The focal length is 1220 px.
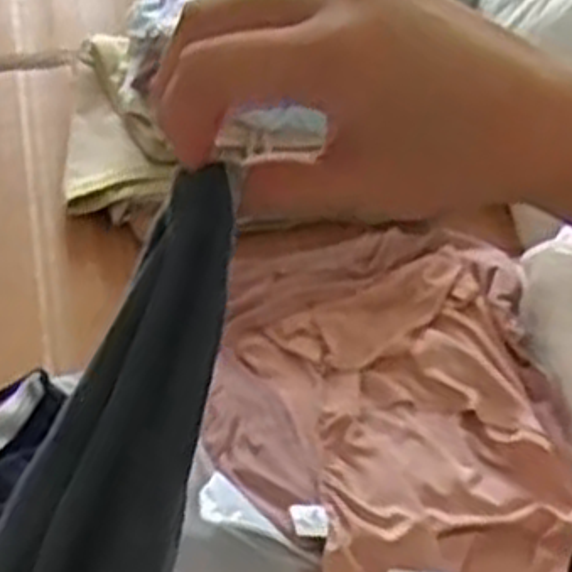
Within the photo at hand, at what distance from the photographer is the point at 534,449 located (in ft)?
3.824

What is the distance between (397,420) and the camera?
118.9cm

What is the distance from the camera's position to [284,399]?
3.861ft

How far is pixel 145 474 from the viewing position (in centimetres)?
44.9

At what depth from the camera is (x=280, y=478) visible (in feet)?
3.632

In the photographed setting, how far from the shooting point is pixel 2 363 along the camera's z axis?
1206 mm

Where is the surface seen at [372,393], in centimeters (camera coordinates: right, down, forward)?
(8.2, 10.5, 121.2)

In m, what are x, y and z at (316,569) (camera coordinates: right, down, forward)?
(0.024, 0.239, 1.047)

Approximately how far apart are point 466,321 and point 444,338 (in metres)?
0.029

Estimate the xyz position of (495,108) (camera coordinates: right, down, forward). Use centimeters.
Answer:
(5.9, -5.1, 35.5)

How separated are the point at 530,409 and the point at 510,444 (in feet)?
0.133

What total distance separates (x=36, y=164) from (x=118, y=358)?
3.288ft

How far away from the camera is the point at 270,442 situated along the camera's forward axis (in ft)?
3.716

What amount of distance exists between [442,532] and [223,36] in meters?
0.838

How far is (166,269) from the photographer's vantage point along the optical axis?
0.387 m

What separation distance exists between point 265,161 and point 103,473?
0.455 ft

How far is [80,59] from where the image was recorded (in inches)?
58.29

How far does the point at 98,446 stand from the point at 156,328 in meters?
0.060
